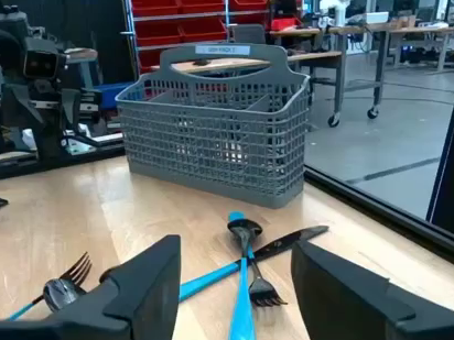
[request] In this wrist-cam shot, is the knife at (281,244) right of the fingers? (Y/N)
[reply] Y
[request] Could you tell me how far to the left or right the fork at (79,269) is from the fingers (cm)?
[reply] 14.8 centimeters to the left, roughly.
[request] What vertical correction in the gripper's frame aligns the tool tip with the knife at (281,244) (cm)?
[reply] It's 14.4 centimeters down.
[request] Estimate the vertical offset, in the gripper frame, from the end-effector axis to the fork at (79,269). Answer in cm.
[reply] Go 16.2 centimeters down.
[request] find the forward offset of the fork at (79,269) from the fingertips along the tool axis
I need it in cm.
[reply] Around 23.4 centimeters forward.
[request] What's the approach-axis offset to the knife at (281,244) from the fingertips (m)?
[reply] 0.255 meters ahead.
